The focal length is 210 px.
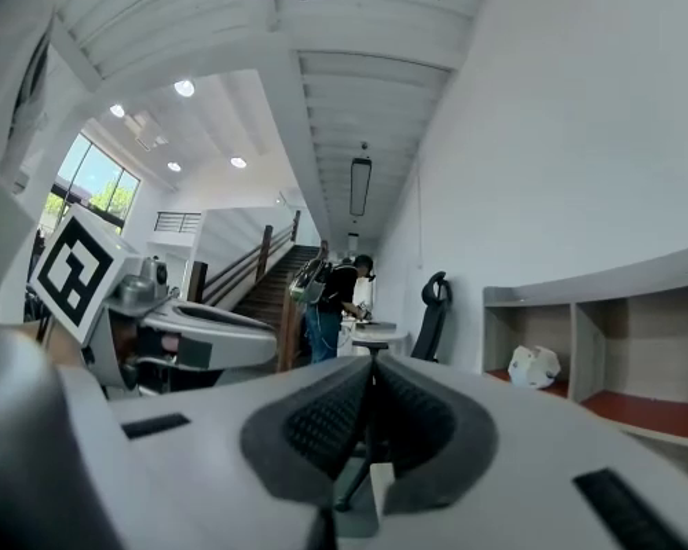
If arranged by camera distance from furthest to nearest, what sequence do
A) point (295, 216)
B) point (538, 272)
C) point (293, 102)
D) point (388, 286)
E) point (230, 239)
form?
point (295, 216) > point (230, 239) > point (388, 286) > point (293, 102) > point (538, 272)

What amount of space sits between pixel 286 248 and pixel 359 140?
4.551 m

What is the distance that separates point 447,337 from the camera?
1031mm

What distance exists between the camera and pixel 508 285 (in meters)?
0.591

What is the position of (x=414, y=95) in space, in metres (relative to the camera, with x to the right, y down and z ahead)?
(0.534, -1.431, 1.248)

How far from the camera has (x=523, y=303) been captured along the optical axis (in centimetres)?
38.9

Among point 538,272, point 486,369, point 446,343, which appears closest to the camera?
point 538,272

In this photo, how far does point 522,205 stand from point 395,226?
7.466 ft

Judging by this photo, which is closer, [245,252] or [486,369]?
[486,369]

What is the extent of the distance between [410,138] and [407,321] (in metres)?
1.765

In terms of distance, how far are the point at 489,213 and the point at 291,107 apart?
67.43 inches

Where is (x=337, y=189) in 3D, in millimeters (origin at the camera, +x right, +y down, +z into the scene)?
(-105, -1210, 2802)

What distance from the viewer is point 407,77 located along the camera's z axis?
43.53 inches

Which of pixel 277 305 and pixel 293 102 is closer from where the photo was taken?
pixel 293 102

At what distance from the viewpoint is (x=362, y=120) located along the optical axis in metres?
1.597

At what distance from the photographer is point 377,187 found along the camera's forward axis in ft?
8.627

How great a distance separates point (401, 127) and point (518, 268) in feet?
5.660

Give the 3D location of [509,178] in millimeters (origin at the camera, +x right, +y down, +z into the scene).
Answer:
(596, -342, 564)

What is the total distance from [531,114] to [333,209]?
10.390ft

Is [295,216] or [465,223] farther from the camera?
[295,216]

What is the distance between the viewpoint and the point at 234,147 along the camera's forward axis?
3680 mm

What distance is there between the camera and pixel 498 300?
54.8 centimetres

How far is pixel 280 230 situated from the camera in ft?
18.804
